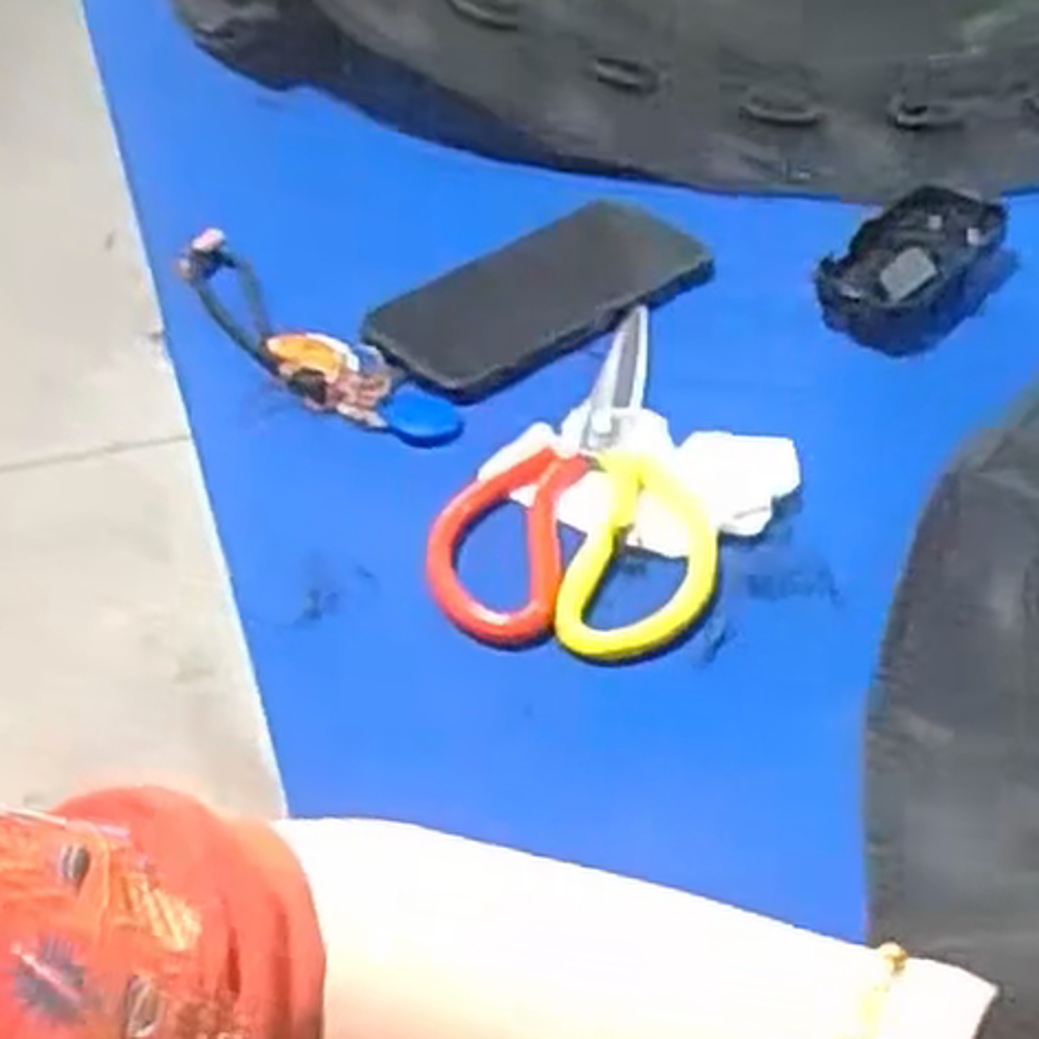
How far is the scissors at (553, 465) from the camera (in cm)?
65.5
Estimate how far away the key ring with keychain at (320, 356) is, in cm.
73.7
